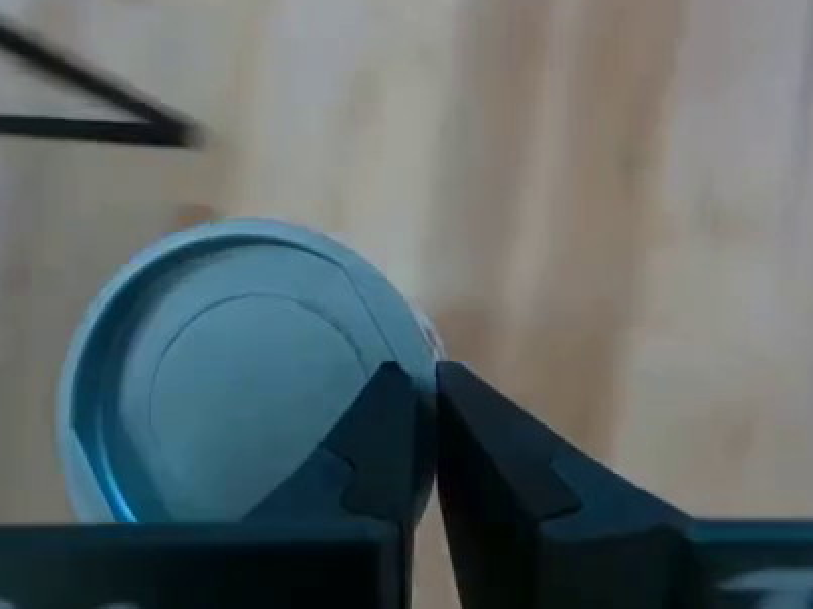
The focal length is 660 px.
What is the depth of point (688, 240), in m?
0.228
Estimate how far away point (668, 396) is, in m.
0.225
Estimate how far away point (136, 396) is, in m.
0.118
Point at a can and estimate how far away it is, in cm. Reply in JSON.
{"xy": [245, 323], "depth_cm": 11.4}
